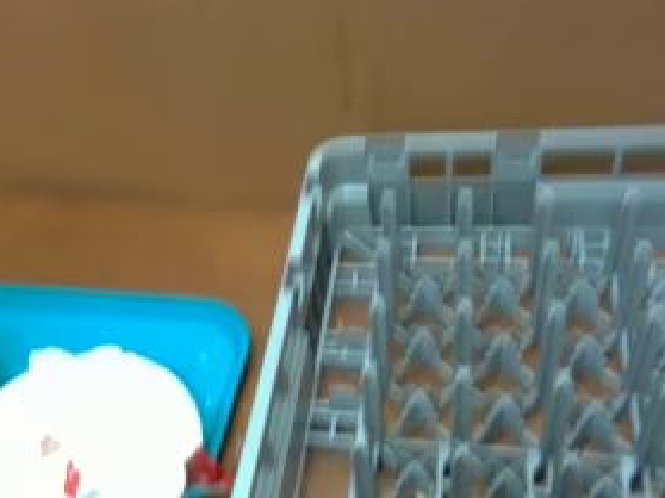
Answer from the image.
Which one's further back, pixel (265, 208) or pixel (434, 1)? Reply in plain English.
The more distant is pixel (265, 208).

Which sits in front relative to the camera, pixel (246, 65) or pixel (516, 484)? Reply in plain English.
Pixel (516, 484) is closer to the camera.

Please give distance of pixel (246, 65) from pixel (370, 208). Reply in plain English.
It comes to 15.2 centimetres.

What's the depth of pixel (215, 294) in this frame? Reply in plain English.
Maybe 64.3 centimetres.

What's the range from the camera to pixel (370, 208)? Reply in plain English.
About 62.8 centimetres.

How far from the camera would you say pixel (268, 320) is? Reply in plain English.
Estimated at 61.6 centimetres.

